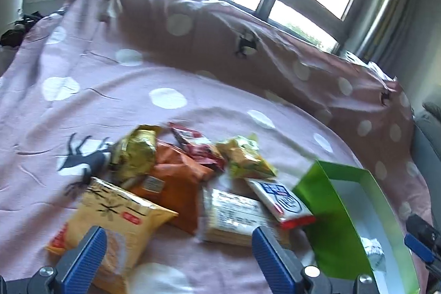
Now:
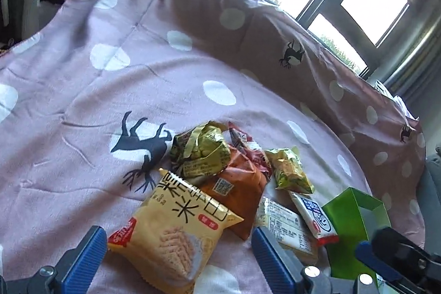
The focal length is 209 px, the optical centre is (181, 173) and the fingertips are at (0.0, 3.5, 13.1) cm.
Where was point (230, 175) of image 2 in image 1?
[158, 172]
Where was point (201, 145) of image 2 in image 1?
[128, 149]
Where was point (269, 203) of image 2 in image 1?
[218, 194]
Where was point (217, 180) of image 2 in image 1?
[146, 178]
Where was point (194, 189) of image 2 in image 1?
[118, 189]
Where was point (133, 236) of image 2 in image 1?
[67, 237]
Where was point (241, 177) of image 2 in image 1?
[171, 172]
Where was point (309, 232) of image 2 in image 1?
[273, 217]
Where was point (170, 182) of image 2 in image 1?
[94, 186]
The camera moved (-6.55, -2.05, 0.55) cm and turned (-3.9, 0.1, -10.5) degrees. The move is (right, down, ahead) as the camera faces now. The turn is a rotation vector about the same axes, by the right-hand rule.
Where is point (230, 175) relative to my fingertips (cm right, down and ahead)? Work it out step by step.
Match in image 1: (158, 172)
Lens distortion: small
Corrected for the turn = (158, 172) rotated by (3.9, -0.1, 10.5) degrees = (159, 154)
Parallax in x = 159 - 230 = -71 px
Pixels from centre = 159 - 181 = -22 px
Depth = (focal length · move right - pixels from centre · move ahead) / parallax = (209 · (-6.55) - (-22) · 0.55) / (-71) = (-1368.95 - (-12.1)) / (-71) = -1356.85 / (-71) = 19.1 cm
Right of the camera = (x - centre x) · depth / focal length = (230 - 181) · 19.1 / 209 = 4.5 cm
Down from the camera = (y - centre y) · depth / focal length = (175 - 173) · 19.1 / 209 = 0.2 cm
From the fingertips = (right, down, depth) - fingertips = (4.5, 0.2, 19.1) - (0.0, 3.5, 13.1) = (4.5, -3.3, 6.0) cm
If I closed now, would that point be between the fingertips? no
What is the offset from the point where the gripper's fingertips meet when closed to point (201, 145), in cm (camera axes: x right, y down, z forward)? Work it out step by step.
Match in image 1: (128, 149)
Lens distortion: small
Corrected for the turn = (128, 149) rotated by (3.9, -0.1, 10.5) degrees = (134, 125)
Parallax in x = 134 - 201 = -67 px
Pixels from centre = 134 - 181 = -47 px
Depth = (focal length · move right - pixels from centre · move ahead) / parallax = (209 · (-6.55) - (-47) · 0.55) / (-67) = (-1368.95 - (-25.85)) / (-67) = -1343.1 / (-67) = 20.0 cm
Right of the camera = (x - centre x) · depth / focal length = (201 - 181) · 20.0 / 209 = 1.9 cm
Down from the camera = (y - centre y) · depth / focal length = (145 - 173) · 20.0 / 209 = -2.7 cm
From the fingertips = (right, down, depth) - fingertips = (1.9, -2.7, 20.0) - (0.0, 3.5, 13.1) = (1.9, -6.2, 6.9) cm
If I closed now, would that point be between the fingertips? no
